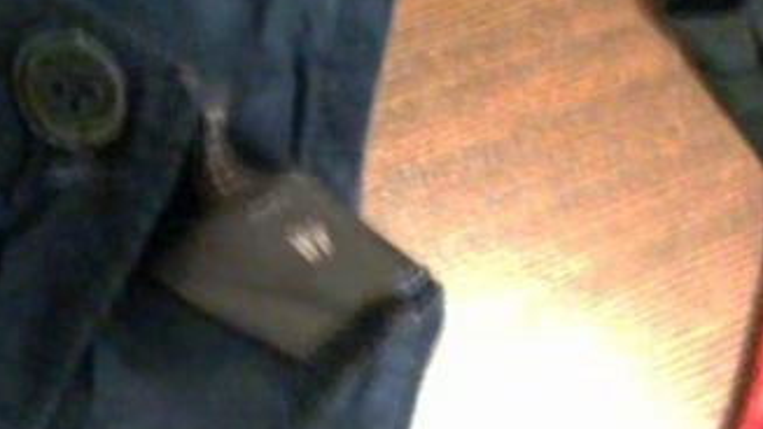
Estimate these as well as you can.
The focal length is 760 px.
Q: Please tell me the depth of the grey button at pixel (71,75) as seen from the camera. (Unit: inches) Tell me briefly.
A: The camera is separated from the grey button at pixel (71,75) by 6.4in.
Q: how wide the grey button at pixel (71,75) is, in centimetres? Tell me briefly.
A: A grasp on the grey button at pixel (71,75) requires a jaw opening of about 2.3cm.
